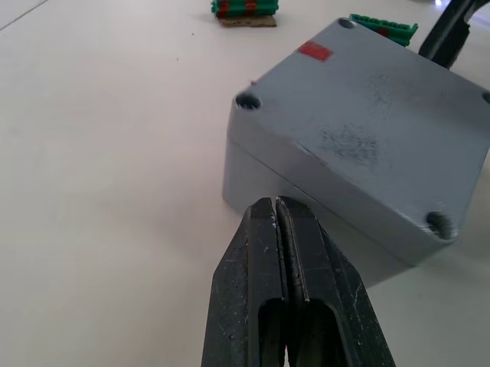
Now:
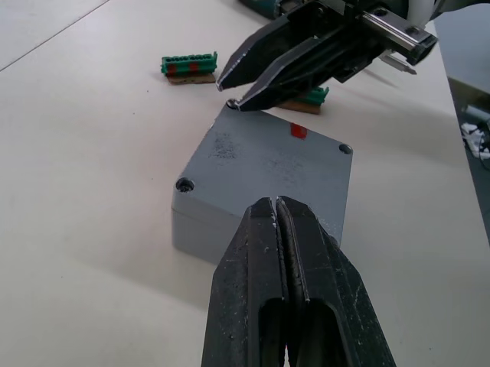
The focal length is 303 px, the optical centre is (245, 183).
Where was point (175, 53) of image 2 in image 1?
out of view
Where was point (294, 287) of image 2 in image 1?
on the gripper
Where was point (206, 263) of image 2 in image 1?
hidden
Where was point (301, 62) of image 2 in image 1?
out of view
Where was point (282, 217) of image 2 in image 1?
on the gripper
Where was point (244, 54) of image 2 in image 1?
out of view
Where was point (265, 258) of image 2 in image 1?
on the gripper
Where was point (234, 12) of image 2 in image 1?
out of view
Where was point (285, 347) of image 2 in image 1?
on the gripper
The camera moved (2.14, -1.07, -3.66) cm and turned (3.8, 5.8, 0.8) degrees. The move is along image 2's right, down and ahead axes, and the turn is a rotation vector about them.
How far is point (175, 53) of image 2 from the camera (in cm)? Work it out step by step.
Same point in image 1: out of view, so can't triangulate
Depth ≈ 26.0 cm
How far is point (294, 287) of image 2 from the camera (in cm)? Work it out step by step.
Same point in image 1: it moves with the camera, so can't triangulate
Depth ≈ 6.0 cm
